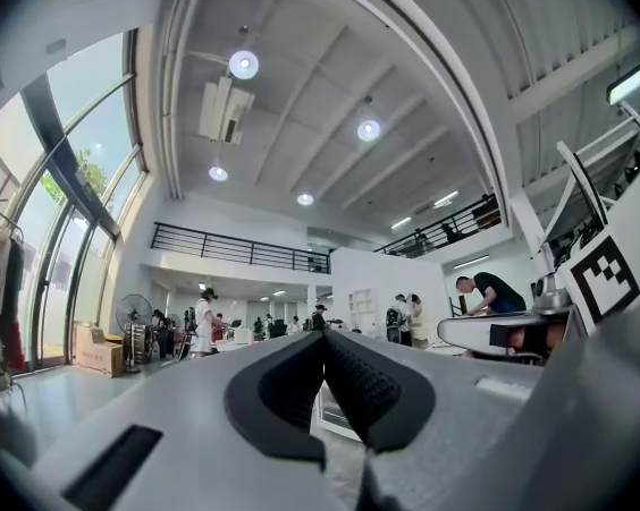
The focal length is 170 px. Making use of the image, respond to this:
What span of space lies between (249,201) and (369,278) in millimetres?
4421

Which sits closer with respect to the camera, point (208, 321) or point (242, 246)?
point (208, 321)

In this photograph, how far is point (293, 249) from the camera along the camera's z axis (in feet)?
18.58

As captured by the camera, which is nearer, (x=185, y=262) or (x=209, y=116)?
(x=209, y=116)

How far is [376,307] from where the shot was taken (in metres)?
4.21

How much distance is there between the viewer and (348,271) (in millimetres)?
5227

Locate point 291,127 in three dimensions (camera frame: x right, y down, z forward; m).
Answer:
(-0.767, -3.305, 3.721)

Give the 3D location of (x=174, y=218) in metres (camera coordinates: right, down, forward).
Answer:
(-4.137, -0.998, 3.943)

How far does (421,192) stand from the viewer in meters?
5.63

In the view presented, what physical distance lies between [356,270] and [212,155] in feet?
17.43

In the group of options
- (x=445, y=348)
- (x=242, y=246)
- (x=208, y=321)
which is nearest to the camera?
(x=445, y=348)

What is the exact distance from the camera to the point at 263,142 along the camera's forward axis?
391.3cm

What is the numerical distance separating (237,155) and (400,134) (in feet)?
15.10

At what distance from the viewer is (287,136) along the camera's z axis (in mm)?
3945

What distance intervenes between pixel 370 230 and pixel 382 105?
5228 mm

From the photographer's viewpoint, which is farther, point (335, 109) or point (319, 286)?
point (319, 286)

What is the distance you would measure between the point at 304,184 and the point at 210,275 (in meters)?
4.13

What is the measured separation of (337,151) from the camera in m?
4.45

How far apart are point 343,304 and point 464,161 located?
610.2cm

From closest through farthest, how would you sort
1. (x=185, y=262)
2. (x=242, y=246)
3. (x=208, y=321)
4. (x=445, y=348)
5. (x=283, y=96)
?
(x=445, y=348)
(x=208, y=321)
(x=283, y=96)
(x=185, y=262)
(x=242, y=246)

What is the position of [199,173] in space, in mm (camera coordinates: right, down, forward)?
(-3729, -2452, 4293)

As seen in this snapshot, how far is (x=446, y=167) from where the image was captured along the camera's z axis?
14.519 feet

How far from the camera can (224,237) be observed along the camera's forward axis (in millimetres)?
4622
